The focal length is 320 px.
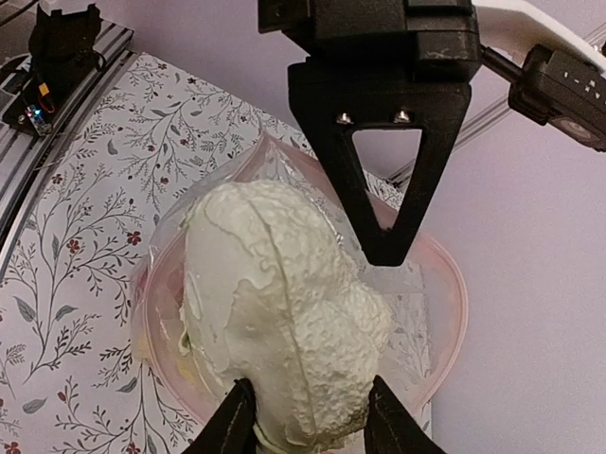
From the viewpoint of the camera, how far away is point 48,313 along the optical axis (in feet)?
0.837

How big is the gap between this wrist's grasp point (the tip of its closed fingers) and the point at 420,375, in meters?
0.553

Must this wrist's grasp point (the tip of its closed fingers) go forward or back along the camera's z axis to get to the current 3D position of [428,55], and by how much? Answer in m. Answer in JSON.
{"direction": "back", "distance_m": 0.018}

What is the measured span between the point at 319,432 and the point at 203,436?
0.033 m

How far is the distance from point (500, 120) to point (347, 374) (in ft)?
2.463

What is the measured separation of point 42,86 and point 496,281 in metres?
0.799

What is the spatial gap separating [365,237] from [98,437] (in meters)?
0.329

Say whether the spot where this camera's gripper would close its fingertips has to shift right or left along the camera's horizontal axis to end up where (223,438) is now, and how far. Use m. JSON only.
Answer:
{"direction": "left", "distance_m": 0.020}

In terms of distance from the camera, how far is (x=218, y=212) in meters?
0.088

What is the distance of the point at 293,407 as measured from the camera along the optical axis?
0.078 meters

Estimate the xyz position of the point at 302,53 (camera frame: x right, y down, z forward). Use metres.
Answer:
(-0.004, -0.324, 0.550)

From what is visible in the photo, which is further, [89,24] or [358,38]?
[89,24]

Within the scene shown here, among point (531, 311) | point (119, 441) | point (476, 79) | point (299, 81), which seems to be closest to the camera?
point (299, 81)

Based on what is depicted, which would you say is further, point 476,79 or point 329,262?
point 476,79

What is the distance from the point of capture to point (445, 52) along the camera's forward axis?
0.241 ft

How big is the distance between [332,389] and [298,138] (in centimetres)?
60.3

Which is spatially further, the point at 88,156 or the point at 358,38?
the point at 88,156

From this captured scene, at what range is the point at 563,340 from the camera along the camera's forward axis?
38.4 cm

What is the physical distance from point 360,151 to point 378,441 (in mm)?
744

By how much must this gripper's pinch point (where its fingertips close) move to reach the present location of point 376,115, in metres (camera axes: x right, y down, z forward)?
(0.024, -0.090, 0.013)

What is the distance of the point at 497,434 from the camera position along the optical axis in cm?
40.8

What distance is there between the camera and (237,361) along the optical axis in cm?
8.7

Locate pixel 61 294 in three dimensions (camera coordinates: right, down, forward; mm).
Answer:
(-261, 74, 272)

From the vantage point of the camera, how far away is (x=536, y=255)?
0.479 metres

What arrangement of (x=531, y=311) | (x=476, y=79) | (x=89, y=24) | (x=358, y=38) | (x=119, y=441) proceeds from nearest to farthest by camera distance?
(x=358, y=38)
(x=119, y=441)
(x=89, y=24)
(x=531, y=311)
(x=476, y=79)

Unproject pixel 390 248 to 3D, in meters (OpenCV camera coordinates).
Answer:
(0.035, 0.010, 0.129)

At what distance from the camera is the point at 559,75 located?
8.1cm
